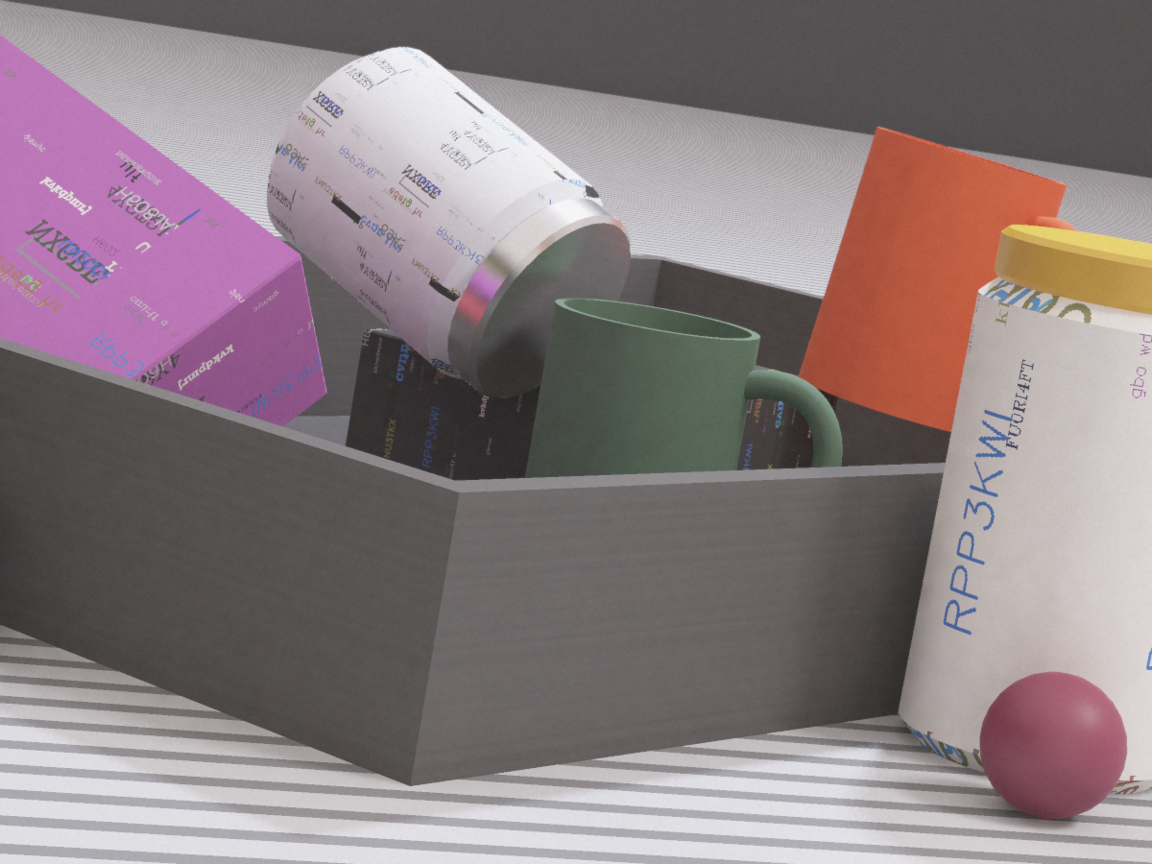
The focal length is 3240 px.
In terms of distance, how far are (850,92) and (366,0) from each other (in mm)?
769

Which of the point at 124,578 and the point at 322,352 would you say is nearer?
the point at 124,578

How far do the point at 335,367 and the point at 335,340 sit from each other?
12mm

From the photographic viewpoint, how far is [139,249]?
966 millimetres

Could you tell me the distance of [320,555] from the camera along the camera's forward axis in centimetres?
82.1

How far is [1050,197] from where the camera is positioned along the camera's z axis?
126.1 centimetres

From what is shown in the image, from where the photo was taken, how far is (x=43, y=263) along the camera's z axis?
3.164 feet

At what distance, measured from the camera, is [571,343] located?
3.626 feet

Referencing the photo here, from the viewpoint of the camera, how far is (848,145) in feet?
14.549

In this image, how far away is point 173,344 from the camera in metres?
0.940

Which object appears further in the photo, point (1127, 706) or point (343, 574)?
point (1127, 706)

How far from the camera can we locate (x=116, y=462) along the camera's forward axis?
86.7cm

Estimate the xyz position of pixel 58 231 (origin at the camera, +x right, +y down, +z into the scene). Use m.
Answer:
(-0.156, -0.060, 0.973)

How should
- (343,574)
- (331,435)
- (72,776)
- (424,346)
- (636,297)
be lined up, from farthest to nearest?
(636,297), (331,435), (424,346), (343,574), (72,776)

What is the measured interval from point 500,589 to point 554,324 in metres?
0.315

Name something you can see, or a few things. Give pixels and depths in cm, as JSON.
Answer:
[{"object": "jar", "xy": [442, 217], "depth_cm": 113.5}]

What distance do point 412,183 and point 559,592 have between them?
13.41 inches

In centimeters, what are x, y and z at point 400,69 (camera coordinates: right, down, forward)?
(-6.4, -13.1, 117.4)
